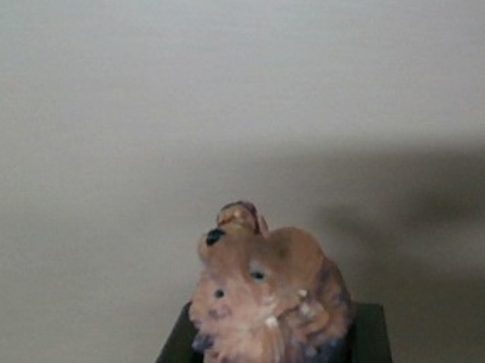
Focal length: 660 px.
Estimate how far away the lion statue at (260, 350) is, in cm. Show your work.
Physical size ≈ 3.0 cm
Edge pixels: (194, 343), (344, 360)
Size in pixels = √((344 − 194)² + (360 − 343)²) = 151 px
Depth = focal length × physical size / size in pixels = 660 × 3.0 / 151 = 13.1 cm
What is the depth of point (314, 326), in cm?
12.8
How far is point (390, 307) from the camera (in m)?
0.258
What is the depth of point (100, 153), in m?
0.260
